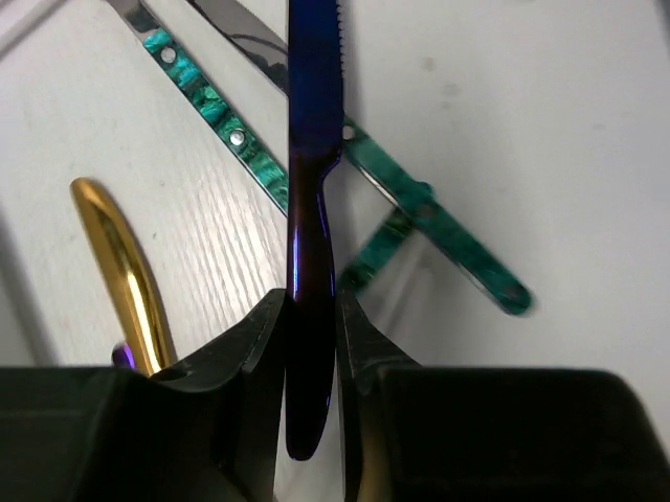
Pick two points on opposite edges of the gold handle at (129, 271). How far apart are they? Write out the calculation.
Actual span ≈ 2.0 cm
Edges: (104, 281), (148, 264)
Apparent span = √((148 − 104)² + (281 − 264)²) = 47 px
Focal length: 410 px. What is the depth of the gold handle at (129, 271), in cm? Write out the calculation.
Distance from the camera = focal length × actual span / apparent span = 410 × 2.0 / 47 = 17.4 cm
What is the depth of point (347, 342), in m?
0.095
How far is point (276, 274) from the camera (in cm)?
18.4
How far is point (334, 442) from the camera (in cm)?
4.6
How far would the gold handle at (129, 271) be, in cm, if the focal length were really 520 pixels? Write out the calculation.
Distance from the camera = focal length × actual span / apparent span = 520 × 2.0 / 47 = 22.1 cm
